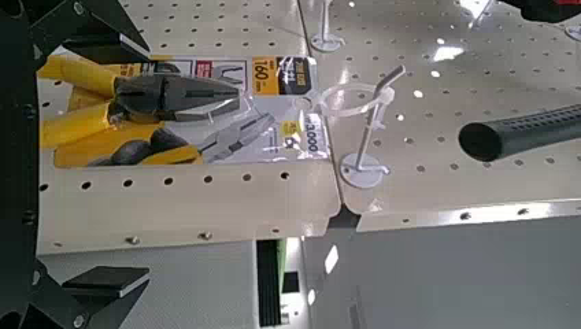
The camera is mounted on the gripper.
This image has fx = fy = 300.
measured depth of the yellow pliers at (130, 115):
5.7 inches
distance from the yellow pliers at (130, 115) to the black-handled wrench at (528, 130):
7.6 inches
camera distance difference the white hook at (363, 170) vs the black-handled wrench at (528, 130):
3.6 inches
